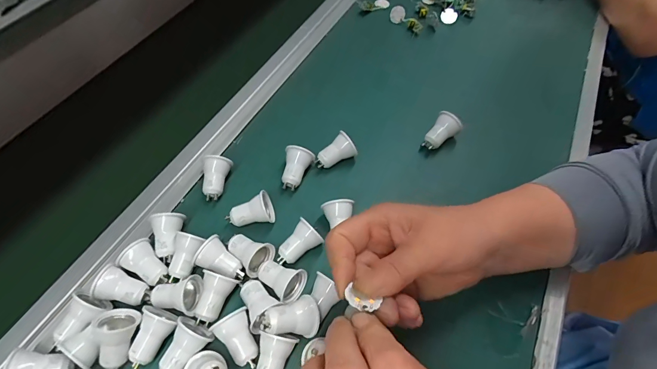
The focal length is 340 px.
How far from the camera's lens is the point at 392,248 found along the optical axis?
0.24m

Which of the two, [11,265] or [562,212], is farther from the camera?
[11,265]

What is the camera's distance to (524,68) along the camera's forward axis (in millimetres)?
585

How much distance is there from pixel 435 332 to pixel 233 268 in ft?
0.63

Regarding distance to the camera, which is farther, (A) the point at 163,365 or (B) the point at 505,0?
(B) the point at 505,0

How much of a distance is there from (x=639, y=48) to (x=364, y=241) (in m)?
0.57

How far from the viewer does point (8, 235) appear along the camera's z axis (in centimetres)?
60.0

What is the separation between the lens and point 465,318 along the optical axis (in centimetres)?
30.8

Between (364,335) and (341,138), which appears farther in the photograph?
(341,138)

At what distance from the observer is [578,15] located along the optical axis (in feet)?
1.81

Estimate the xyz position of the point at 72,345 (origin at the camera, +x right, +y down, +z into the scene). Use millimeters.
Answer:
(-209, 132, 279)

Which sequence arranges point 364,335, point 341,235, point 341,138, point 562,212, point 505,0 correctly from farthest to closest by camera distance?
point 505,0, point 341,138, point 562,212, point 341,235, point 364,335

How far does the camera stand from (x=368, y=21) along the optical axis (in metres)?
0.57

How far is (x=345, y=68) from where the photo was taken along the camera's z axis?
672mm

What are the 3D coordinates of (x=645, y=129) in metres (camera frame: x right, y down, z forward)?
(0.634, -0.109, 0.682)

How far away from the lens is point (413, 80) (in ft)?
2.13

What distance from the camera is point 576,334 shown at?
1.319ft

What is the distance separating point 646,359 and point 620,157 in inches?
6.97

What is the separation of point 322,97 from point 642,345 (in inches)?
24.37

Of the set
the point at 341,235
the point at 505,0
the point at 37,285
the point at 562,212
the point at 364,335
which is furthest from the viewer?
the point at 37,285

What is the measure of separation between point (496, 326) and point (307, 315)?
0.554 feet

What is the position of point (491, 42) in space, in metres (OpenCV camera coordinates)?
(0.264, -0.231, 0.554)
